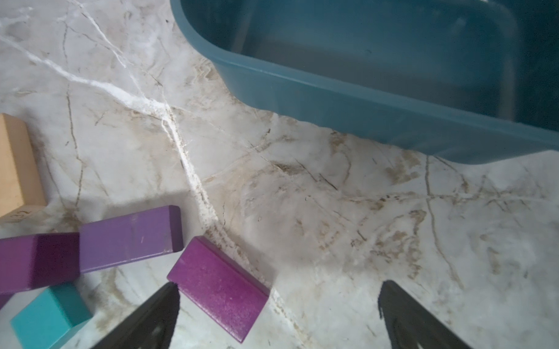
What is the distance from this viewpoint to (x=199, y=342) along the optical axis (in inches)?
5.33

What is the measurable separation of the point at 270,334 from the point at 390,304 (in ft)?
0.276

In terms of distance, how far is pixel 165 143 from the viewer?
16.4 cm

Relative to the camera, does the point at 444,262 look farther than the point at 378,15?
No

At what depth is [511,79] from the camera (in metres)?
0.161

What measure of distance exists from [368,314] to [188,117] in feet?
0.613

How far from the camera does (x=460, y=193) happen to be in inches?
5.78

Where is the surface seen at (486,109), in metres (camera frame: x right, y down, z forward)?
(0.160, -0.047, 0.157)

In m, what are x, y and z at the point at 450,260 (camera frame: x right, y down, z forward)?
(0.116, 0.054, 0.138)

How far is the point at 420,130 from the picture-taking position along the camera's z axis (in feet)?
0.366

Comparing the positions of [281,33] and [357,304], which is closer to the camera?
[357,304]

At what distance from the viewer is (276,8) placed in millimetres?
183

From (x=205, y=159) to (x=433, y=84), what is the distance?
0.189 m

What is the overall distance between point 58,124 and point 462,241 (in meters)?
0.319

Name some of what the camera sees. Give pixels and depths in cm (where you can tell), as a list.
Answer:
- teal cube [49, 320]: 12.8 cm
- plain wooden block [10, 171]
- magenta-toned purple brick [218, 287]: 12.9 cm
- storage bin [340, 98]

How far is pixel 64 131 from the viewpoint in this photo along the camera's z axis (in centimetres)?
16.9

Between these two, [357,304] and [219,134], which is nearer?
[357,304]

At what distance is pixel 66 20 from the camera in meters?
0.193
